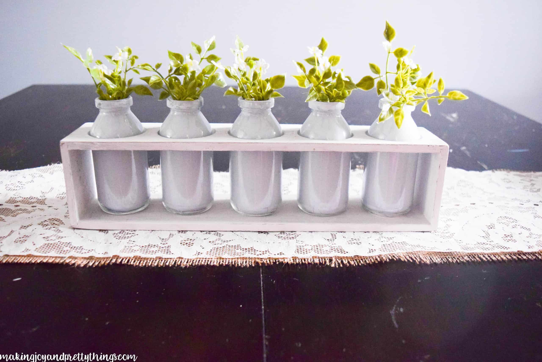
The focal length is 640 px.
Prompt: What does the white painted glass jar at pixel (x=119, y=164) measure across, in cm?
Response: 5.6

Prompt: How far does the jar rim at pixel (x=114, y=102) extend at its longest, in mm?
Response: 40

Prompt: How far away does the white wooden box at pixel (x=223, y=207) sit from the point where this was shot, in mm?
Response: 731

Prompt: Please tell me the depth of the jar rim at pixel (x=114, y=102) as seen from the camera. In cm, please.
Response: 65.9

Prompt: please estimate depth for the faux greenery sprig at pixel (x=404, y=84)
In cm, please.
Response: 65.3

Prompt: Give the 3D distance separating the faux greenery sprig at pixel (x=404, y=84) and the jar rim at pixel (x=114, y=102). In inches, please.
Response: 11.7

